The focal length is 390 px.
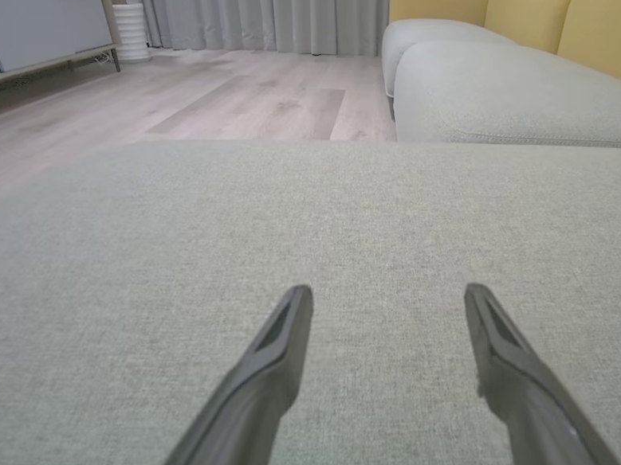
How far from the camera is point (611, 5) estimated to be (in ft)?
3.517

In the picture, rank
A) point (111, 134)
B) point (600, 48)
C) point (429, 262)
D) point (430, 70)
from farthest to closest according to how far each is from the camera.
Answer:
point (111, 134) → point (600, 48) → point (430, 70) → point (429, 262)

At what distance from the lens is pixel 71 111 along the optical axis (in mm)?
2025

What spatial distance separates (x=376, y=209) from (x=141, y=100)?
2161 millimetres

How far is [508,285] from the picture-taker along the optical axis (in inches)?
7.88

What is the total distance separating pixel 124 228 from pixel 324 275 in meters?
0.150

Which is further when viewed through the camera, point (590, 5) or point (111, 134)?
point (111, 134)

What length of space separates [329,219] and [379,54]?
360.5cm

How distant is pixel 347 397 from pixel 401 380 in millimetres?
24

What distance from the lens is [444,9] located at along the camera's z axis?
2449mm

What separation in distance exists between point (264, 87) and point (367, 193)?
7.446 feet

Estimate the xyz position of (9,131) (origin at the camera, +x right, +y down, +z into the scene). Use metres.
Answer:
(-1.191, -0.398, 1.801)

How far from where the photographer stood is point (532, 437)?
60 mm

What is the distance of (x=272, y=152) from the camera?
16.23 inches

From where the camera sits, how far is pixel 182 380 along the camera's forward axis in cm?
17.6

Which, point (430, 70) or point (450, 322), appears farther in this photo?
point (430, 70)

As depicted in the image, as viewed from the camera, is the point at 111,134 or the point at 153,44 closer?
the point at 111,134

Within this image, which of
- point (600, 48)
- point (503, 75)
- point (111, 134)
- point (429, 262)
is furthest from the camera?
point (111, 134)

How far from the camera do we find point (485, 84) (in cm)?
77.0

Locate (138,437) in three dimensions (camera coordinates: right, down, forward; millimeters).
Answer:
(-66, 80, 158)

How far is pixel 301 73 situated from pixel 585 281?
283.2cm

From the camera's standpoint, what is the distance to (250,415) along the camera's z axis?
0.070 meters

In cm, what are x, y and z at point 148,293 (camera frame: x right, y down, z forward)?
(-8.5, 3.3, 22.6)
